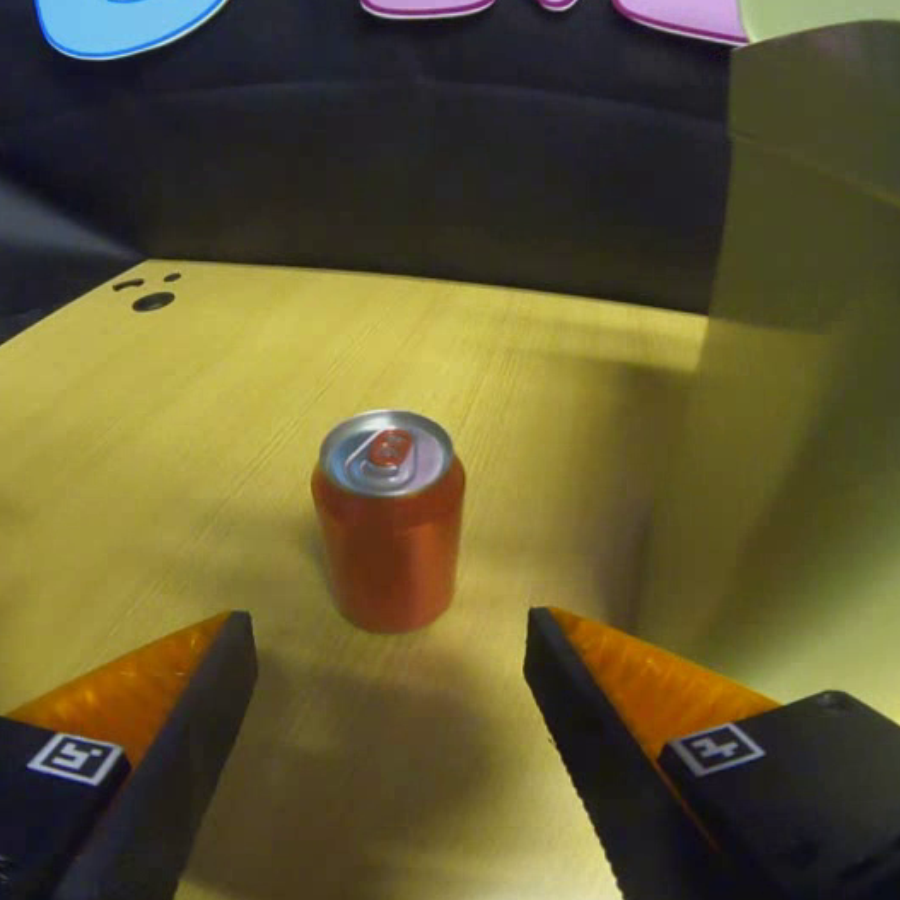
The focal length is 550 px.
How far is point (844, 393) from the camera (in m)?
0.086
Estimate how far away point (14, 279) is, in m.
0.719
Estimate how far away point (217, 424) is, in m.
0.425
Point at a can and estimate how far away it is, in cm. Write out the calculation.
Position in the image: (391, 472)
Endpoints: (320, 520), (460, 520)
Size in the image = 460 - 320 = 140 px
Real size ~ 5.6 cm
Distance = focal length * real size / size in the image = 550 * 5.6 / 140 = 22.0 cm
